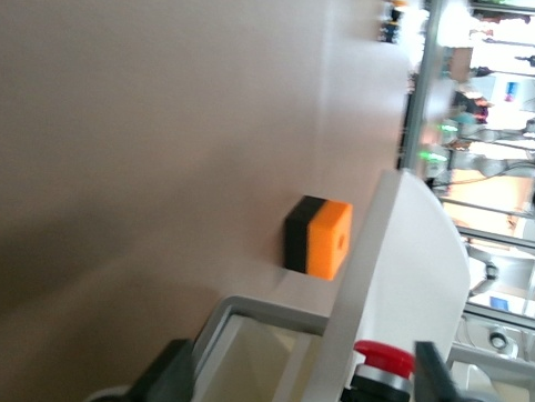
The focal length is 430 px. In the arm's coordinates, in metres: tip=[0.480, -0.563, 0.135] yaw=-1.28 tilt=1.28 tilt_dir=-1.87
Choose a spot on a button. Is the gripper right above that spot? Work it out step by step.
Button: at (383, 364)
Going straight down, the gripper lands at: (27, 281)
Gap right in the picture: about 0.029 m
Gap up in the picture: about -0.028 m
Picture right, in the arm's axes = (cos(yaw), sin(yaw)) = (cos(-1.28), sin(-1.28)) = (0.287, -0.958)
Picture up, in the arm's axes = (-sin(yaw), cos(yaw)) = (0.958, 0.287)
Move = gap right * picture right + gap up * picture up = 0.029 * (0.287, -0.958) + (-0.028) * (0.958, 0.287) = (-0.019, -0.036) m
Goal = tip + move = (0.480, -0.563) + (-0.019, -0.036) = (0.461, -0.599) m
Length of the move = sqrt((-0.019)^2 + (-0.036)^2) = 0.041 m
Lined up (within 0.02 m)? 0.041 >= 0.02, so no
